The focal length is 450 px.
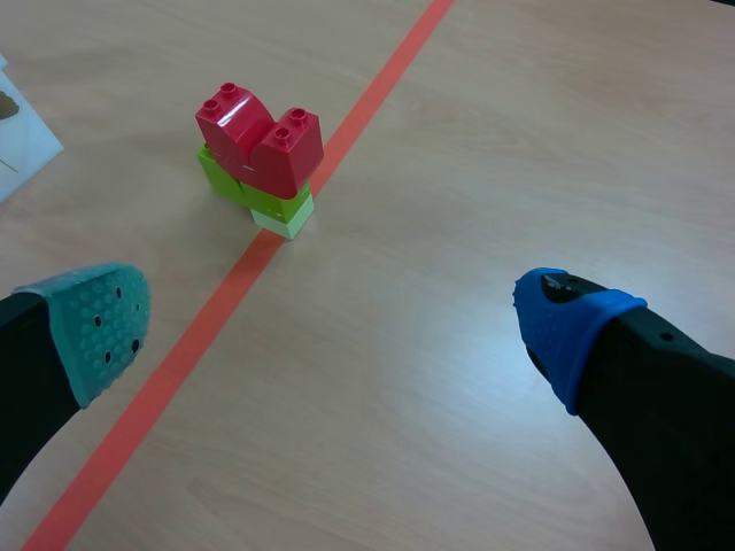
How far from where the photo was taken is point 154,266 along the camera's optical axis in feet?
1.050

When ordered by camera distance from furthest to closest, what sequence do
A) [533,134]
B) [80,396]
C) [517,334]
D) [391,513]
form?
[533,134]
[517,334]
[391,513]
[80,396]

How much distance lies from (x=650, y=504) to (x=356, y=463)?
0.207 m

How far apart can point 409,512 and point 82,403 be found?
8.04 inches

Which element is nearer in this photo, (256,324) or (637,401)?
(637,401)

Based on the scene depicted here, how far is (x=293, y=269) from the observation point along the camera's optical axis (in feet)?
1.048

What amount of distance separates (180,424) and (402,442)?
133mm

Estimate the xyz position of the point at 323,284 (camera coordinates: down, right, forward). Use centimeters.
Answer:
(0.7, -3.6, 31.4)

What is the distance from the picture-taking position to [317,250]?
0.326 metres

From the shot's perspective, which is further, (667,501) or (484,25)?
(484,25)

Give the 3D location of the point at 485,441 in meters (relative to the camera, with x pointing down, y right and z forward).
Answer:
(0.099, 0.065, 0.264)

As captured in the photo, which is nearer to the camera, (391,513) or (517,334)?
(391,513)

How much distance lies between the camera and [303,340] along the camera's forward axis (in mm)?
294

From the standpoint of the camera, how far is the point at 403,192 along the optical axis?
0.352 m

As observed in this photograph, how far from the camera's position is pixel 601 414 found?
0.085 m

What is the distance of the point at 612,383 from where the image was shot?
81 millimetres

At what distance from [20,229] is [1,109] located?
0.087 metres

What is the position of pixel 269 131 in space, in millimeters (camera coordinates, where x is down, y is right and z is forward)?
(-82, -61, 259)

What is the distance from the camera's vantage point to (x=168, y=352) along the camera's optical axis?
29.0 cm

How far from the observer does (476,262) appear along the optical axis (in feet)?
1.056

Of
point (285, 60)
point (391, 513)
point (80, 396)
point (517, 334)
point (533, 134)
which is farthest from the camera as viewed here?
point (285, 60)

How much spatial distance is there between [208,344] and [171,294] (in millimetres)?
49

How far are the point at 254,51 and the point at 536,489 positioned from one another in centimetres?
43.9
